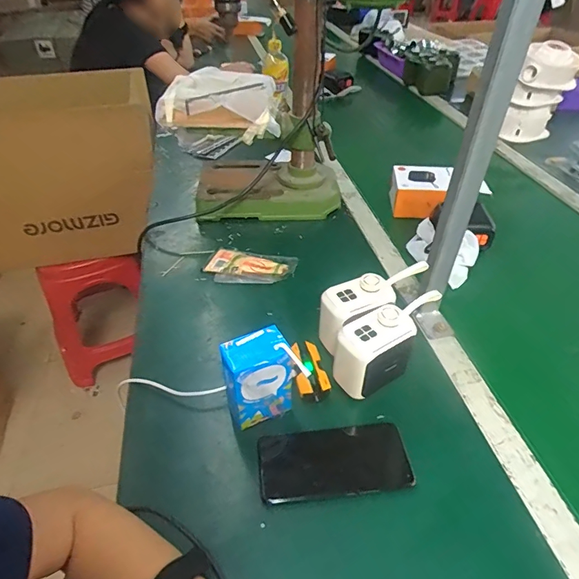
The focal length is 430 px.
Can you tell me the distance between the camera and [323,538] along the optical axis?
0.409m

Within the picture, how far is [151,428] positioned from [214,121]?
539 millimetres

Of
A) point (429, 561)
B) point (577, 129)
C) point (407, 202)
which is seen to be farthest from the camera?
point (577, 129)

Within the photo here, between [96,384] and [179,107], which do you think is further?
[96,384]

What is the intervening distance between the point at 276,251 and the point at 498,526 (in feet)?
1.686

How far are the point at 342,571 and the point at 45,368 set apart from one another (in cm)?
160.9

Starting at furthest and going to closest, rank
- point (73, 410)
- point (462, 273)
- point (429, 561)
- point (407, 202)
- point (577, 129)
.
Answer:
1. point (73, 410)
2. point (577, 129)
3. point (407, 202)
4. point (462, 273)
5. point (429, 561)

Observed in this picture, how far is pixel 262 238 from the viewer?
0.796 m

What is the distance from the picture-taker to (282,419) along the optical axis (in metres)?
0.496

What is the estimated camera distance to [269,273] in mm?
704

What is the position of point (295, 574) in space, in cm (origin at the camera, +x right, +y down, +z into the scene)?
(0.5, 25.7, 38.5)

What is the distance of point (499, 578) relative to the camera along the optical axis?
0.385m

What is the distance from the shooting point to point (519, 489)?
0.438 metres

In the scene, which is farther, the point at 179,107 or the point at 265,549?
the point at 179,107

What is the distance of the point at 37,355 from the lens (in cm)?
171.6

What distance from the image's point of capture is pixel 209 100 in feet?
2.413

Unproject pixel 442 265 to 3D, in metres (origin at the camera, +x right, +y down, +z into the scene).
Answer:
(0.200, -0.031, 0.560)

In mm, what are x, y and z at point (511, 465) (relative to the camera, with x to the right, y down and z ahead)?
(237, 188, 457)

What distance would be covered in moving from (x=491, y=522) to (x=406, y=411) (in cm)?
13.3

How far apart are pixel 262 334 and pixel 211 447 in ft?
0.477

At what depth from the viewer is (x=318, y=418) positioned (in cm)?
50.0

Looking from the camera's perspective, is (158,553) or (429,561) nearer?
(158,553)

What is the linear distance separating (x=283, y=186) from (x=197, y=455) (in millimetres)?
552
